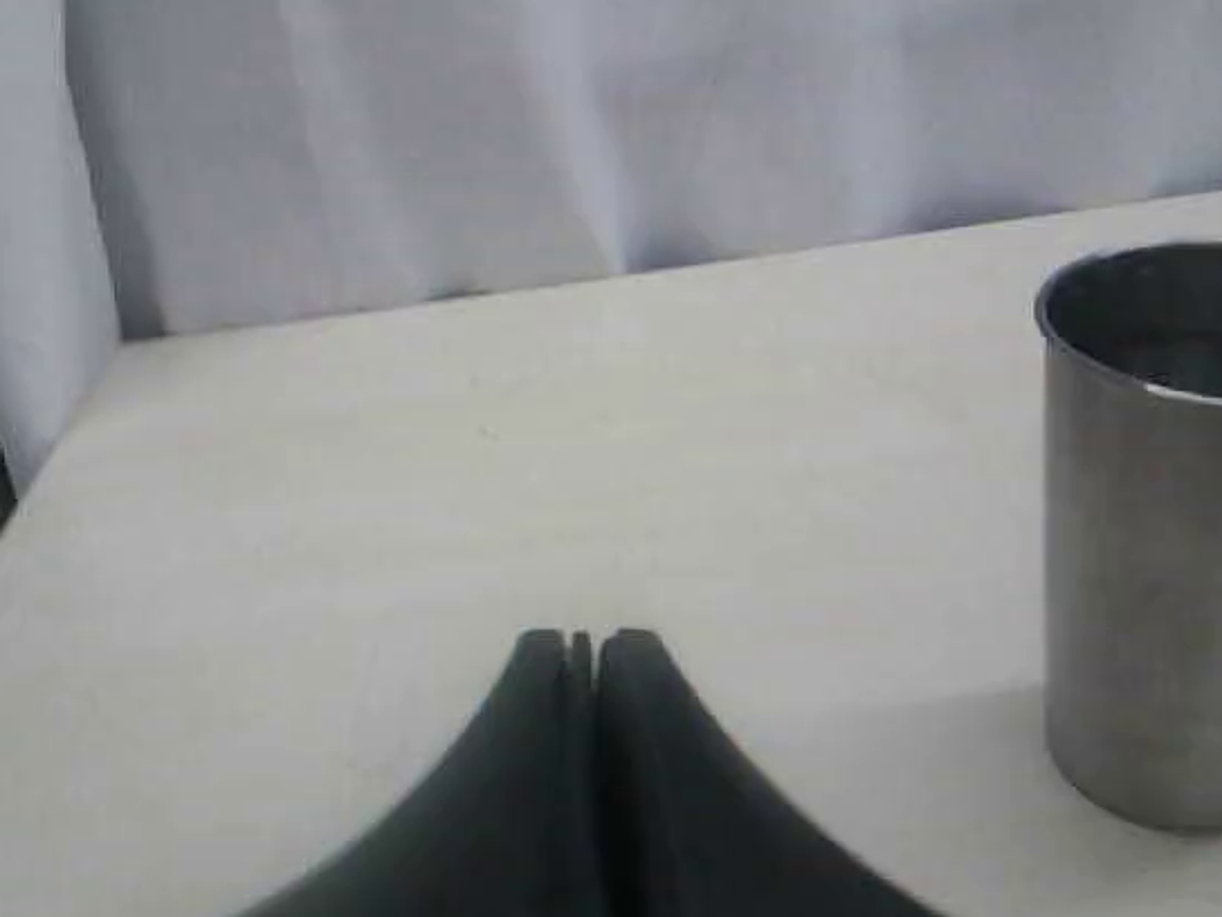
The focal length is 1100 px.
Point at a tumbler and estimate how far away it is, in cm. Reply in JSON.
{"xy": [1182, 538], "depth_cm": 25.5}
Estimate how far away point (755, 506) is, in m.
0.466
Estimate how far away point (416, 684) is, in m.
0.397
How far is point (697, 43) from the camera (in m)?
0.622
